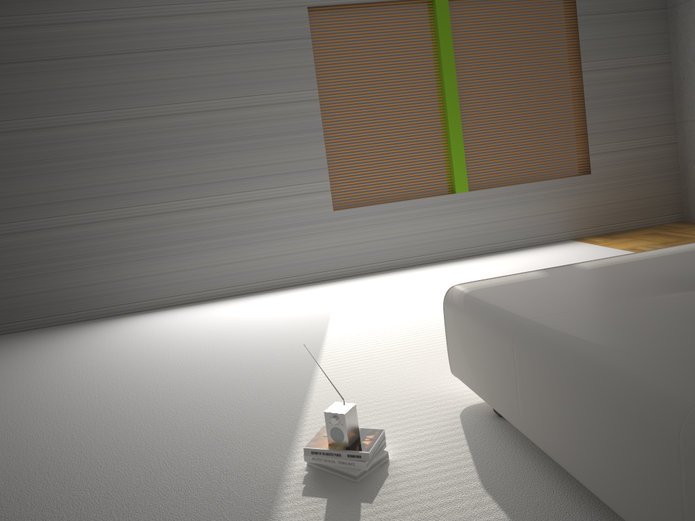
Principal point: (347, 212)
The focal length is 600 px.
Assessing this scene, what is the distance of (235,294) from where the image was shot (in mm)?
5632

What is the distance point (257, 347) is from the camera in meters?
3.93

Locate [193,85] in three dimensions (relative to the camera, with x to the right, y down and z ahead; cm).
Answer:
(-140, -115, 543)

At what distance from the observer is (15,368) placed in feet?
13.6

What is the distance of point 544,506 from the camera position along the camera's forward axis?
1883mm

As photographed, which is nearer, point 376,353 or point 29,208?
point 376,353

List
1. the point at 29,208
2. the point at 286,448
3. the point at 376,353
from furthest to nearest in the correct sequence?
the point at 29,208
the point at 376,353
the point at 286,448

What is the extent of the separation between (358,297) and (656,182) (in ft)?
12.3

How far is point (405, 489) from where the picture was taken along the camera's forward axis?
6.80 feet

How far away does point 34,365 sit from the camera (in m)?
4.16

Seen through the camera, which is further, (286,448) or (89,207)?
(89,207)

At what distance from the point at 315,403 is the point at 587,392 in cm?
153

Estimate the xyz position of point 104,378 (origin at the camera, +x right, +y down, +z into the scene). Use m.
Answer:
(-1.50, 1.02, 3.70)

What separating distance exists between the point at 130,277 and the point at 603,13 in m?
5.41

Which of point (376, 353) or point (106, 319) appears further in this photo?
point (106, 319)

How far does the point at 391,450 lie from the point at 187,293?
141 inches

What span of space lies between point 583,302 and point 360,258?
373 cm

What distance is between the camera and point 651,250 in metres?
2.96

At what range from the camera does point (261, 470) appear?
2.33m

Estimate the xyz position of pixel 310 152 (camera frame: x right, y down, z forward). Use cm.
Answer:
(-35, -57, 570)

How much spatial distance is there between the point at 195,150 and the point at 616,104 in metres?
4.36

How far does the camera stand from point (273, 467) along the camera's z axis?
7.67ft

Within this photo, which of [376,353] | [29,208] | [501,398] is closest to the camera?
[501,398]
